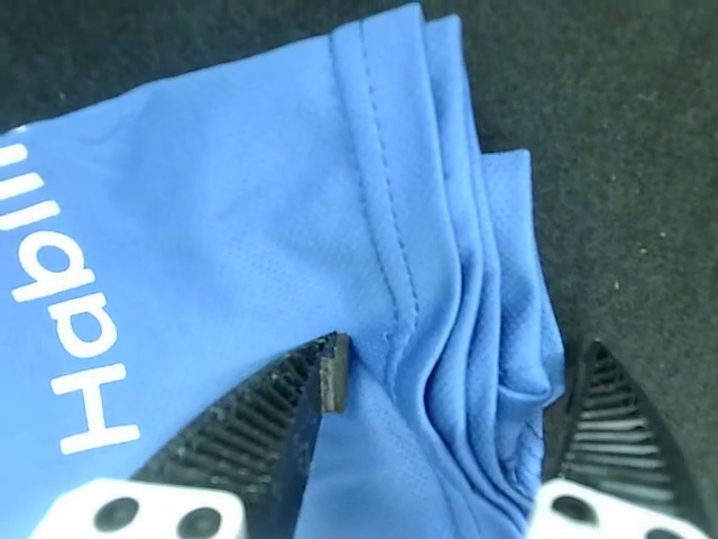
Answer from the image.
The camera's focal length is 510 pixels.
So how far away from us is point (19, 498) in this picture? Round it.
14 centimetres
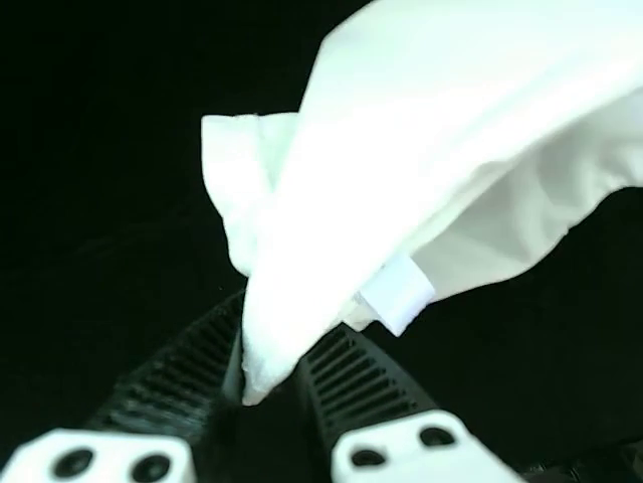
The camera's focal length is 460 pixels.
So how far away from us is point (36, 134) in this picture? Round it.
24 centimetres
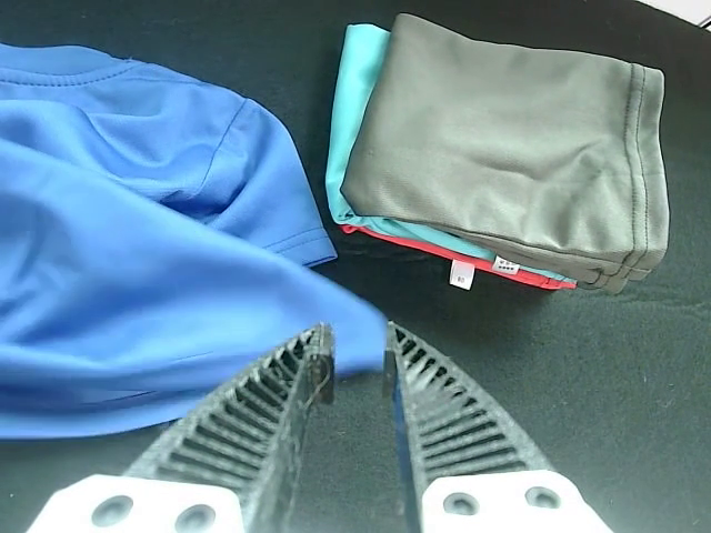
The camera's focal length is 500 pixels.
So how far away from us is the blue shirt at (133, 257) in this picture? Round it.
23 centimetres
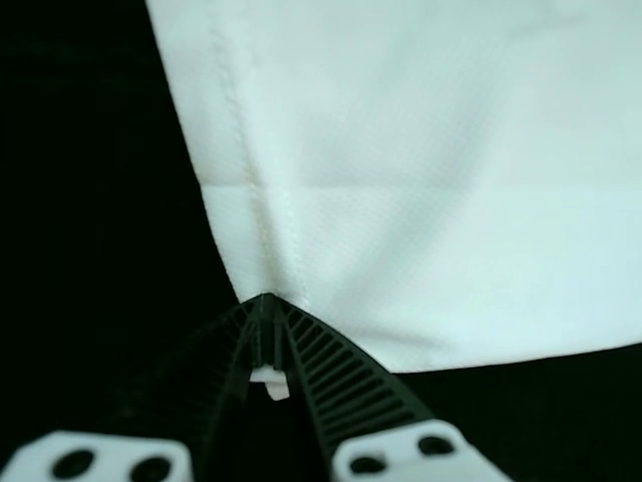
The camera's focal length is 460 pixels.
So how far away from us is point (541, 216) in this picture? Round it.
16 centimetres
